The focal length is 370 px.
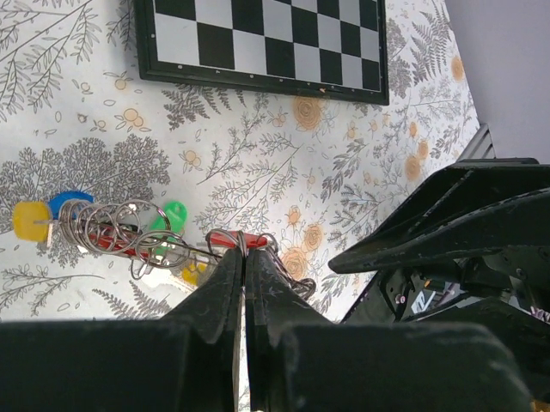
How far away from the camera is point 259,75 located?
342mm

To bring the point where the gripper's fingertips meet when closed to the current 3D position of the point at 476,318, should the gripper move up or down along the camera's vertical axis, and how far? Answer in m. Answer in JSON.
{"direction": "down", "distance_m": 0.035}

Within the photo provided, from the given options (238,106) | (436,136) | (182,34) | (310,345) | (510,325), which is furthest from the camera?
(436,136)

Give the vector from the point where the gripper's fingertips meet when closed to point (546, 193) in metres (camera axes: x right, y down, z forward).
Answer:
(0.098, -0.024, -0.026)

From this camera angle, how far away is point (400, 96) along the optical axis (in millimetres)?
526

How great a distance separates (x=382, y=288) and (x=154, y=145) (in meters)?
0.351

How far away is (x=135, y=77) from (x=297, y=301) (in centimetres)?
26.3

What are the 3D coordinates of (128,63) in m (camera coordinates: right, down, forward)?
(-0.116, -0.113, 0.285)

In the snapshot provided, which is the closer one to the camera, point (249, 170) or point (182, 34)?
point (182, 34)

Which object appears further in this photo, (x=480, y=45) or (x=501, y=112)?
(x=501, y=112)

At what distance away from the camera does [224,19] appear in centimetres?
31.7

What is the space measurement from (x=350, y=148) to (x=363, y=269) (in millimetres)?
306

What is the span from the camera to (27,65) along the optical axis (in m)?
0.241

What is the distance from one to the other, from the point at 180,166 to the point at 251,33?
0.453 feet

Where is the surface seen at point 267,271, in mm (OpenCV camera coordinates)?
(-2, 20, 112)

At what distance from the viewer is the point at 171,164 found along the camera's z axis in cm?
31.0

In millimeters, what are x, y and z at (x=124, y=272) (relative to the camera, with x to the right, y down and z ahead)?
(-120, 53, 286)

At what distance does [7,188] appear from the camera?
23.5cm

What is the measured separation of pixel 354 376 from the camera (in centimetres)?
3.1

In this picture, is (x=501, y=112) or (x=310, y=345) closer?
(x=310, y=345)

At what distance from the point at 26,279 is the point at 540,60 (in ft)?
2.417

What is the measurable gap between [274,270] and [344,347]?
3.23 inches

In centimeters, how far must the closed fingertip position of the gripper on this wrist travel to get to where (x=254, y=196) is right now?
22.1

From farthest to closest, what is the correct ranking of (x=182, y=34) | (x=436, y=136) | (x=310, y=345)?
(x=436, y=136) → (x=182, y=34) → (x=310, y=345)

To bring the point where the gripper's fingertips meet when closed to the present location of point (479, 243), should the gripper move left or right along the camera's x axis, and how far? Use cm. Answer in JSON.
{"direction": "right", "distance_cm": 8.8}

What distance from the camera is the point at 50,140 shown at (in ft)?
0.823

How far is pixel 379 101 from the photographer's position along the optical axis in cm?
46.1
